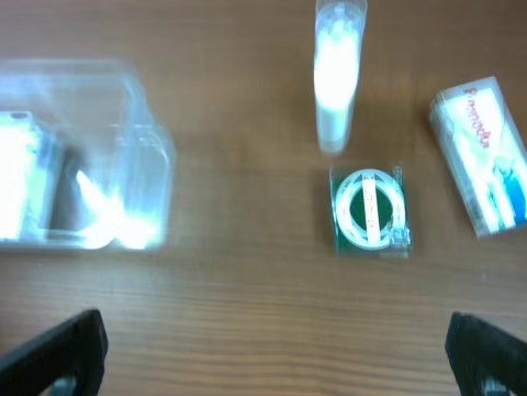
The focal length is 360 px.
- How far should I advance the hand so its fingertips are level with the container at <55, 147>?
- About 26.4 centimetres.
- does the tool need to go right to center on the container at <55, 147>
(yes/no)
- No.
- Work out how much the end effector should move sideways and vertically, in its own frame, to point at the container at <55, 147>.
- Left 22.9 centimetres and down 3.0 centimetres.
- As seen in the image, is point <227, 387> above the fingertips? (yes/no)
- No.
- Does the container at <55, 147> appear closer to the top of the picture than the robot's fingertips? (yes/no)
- Yes.
